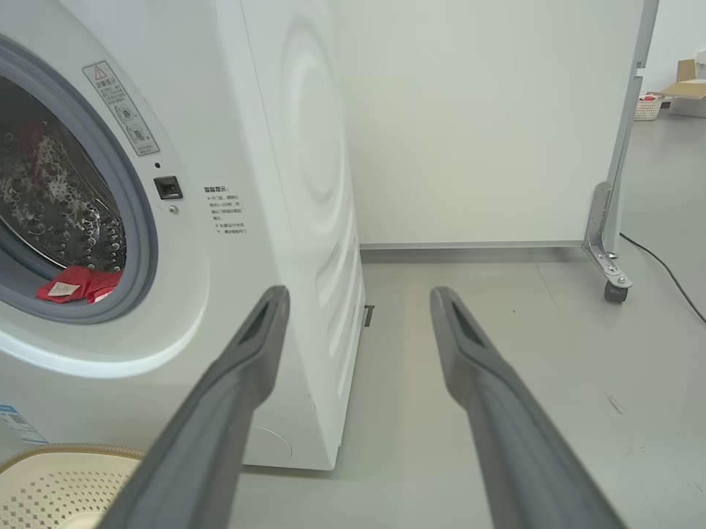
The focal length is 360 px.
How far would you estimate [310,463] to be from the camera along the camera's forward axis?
0.51m

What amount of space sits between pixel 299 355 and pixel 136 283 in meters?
0.20

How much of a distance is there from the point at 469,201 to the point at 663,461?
24.70 inches

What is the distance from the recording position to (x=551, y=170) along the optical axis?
2.787 ft

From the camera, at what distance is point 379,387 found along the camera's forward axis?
67.3 cm

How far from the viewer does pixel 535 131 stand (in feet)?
2.68

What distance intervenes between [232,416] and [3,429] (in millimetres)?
941

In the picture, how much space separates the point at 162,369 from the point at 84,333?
0.388ft

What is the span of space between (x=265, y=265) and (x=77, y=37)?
0.23 meters

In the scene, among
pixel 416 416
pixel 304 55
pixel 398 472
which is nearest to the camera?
pixel 304 55

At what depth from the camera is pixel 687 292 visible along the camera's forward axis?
2.649ft

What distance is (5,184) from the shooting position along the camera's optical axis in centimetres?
48.4

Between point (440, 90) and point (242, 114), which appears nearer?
point (242, 114)

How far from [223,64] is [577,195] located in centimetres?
86.0

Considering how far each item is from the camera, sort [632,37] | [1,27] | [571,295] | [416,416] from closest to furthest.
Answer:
[1,27]
[416,416]
[632,37]
[571,295]

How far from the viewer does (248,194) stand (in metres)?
0.31

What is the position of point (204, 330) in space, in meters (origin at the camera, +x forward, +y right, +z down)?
(0.386, -0.166, 0.073)

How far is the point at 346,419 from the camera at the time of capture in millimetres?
617

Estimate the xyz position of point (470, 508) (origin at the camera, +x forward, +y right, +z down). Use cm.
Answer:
(46.7, 15.9, 33.3)

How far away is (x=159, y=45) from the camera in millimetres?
269

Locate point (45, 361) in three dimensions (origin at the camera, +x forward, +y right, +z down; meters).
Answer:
(0.462, -0.422, 0.132)

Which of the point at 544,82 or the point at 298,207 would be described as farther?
the point at 544,82

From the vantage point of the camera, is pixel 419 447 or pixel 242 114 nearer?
pixel 242 114
